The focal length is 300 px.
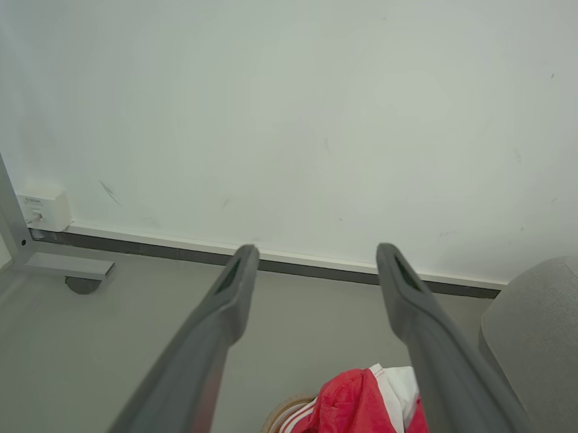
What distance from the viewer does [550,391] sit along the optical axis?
421 mm

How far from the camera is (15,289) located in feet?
2.13

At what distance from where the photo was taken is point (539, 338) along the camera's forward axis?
1.516ft

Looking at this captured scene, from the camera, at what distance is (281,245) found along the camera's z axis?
780 millimetres

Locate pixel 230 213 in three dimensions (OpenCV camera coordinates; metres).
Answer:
(-0.143, -0.007, 0.734)

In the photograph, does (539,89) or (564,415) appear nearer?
(564,415)

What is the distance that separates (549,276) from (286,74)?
619mm

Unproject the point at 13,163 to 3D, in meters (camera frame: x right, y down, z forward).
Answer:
(-0.620, -0.120, 0.685)

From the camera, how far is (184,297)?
2.318ft

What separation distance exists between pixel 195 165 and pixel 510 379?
0.77 metres

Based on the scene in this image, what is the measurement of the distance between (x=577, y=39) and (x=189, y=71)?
73.9 centimetres

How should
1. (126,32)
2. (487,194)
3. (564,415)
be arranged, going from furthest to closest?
(487,194)
(126,32)
(564,415)

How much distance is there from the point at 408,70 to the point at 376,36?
0.09 metres

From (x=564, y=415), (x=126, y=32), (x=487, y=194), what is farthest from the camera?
(x=487, y=194)

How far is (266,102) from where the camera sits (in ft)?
1.96

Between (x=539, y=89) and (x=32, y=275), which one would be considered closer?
(x=539, y=89)

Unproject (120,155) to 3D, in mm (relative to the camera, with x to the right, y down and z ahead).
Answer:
(-365, -133, 666)

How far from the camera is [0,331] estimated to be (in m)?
0.57

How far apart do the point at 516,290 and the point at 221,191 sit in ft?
2.18

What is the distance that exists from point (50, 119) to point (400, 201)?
783 mm

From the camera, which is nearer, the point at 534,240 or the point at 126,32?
the point at 126,32

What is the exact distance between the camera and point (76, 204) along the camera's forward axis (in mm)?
735

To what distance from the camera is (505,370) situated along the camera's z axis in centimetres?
51.4
